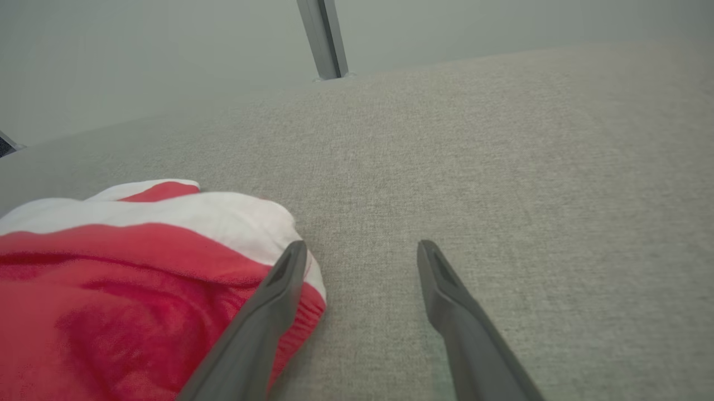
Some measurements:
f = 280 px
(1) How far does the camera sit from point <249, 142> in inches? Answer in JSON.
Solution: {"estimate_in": 8.4}
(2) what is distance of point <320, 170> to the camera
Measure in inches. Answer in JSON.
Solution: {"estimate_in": 6.9}
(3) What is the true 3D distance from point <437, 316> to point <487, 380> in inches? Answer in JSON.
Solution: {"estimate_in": 0.9}
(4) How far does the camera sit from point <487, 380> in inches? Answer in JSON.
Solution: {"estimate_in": 2.3}
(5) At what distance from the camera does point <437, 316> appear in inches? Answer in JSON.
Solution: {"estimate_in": 3.2}
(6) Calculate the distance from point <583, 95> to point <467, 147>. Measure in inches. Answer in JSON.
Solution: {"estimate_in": 4.0}
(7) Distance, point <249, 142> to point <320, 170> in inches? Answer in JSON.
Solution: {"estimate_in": 3.0}
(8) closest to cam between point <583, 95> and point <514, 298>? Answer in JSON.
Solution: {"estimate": "point <514, 298>"}
